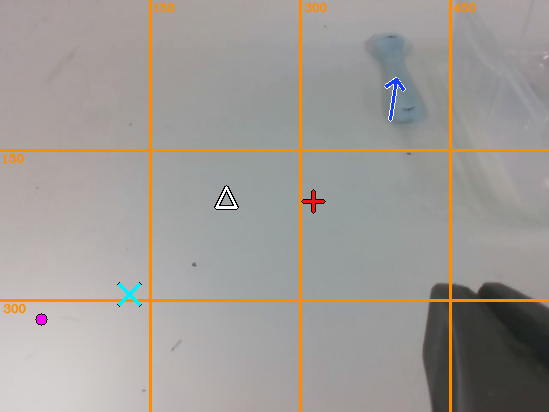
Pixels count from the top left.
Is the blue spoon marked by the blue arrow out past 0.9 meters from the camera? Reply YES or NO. NO
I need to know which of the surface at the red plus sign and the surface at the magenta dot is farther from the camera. the surface at the red plus sign
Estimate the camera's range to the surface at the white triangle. 0.334 meters
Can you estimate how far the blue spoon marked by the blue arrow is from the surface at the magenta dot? 0.312 meters
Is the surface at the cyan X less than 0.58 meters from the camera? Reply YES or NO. YES
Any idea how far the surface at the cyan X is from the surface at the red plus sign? 0.123 meters
